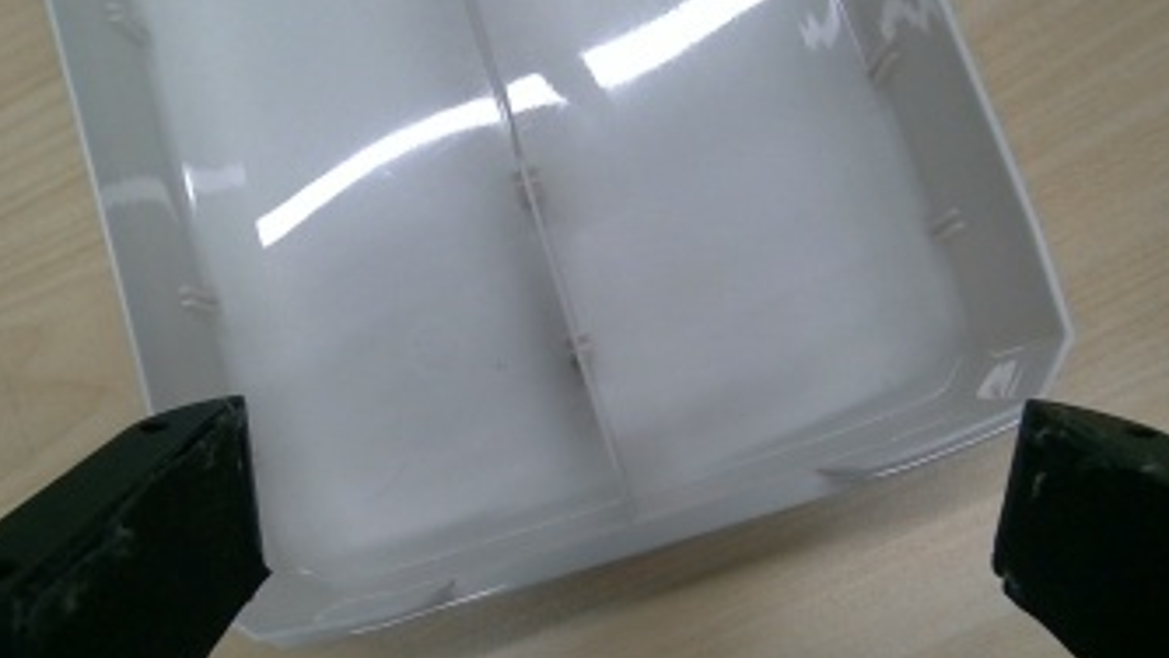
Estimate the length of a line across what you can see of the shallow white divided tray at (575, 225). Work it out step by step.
Real size ~ 20.0 cm
Edges: (131, 315), (986, 101)
Size in pixels = sqrt((986 - 131)**2 + (315 - 101)**2) = 881 px
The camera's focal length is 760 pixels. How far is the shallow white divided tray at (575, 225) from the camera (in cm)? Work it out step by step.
Distance = focal length * real size / size in pixels = 760 * 20.0 / 881 = 17.3 cm
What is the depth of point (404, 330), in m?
0.176
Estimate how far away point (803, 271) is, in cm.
16.7
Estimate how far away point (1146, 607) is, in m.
0.072
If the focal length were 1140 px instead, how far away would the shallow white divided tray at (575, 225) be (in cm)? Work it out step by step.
Distance = focal length * real size / size in pixels = 1140 * 20.0 / 881 = 25.9 cm
